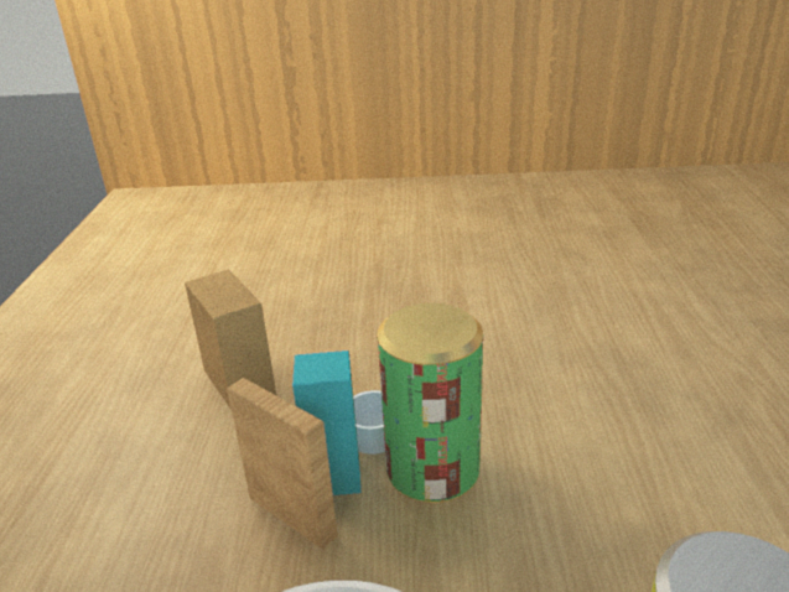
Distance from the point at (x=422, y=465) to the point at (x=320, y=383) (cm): 8.6
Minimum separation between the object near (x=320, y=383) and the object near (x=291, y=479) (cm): 1.2
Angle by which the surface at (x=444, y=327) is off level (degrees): 0
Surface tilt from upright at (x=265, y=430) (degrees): 0
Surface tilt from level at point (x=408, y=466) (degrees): 90
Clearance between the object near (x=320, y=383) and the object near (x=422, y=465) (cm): 1.9
